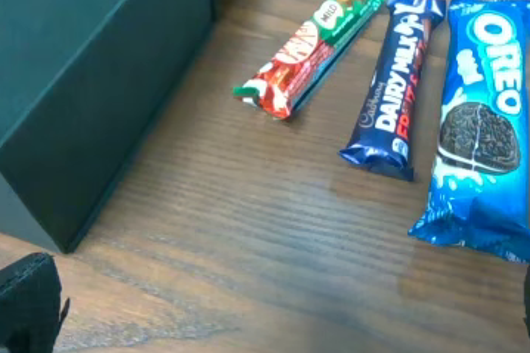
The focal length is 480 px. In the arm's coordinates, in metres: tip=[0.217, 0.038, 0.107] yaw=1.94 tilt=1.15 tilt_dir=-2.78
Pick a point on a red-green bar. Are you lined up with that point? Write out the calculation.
Red-green bar: at (312, 50)
Where the gripper would land if lowered straight down: below the image
Gap right in the image: about 0.016 m
Gap up in the image: about 0.175 m
Image right, in the arm's axes = (cos(yaw), sin(yaw)) = (cos(1.94), sin(1.94)) = (-0.361, 0.933)
Image up, in the arm's axes = (-sin(yaw), cos(yaw)) = (-0.933, -0.361)
Move = gap right * image right + gap up * image up = 0.016 * (-0.361, 0.933) + 0.175 * (-0.933, -0.361) = (-0.169, -0.048) m
Target = tip + move = (0.217, 0.038) + (-0.169, -0.048) = (0.048, -0.010) m
Distance to move = sqrt((-0.169)^2 + (-0.048)^2) = 0.176 m
Lined up (within 0.02 m)? 0.176 >= 0.02, so no
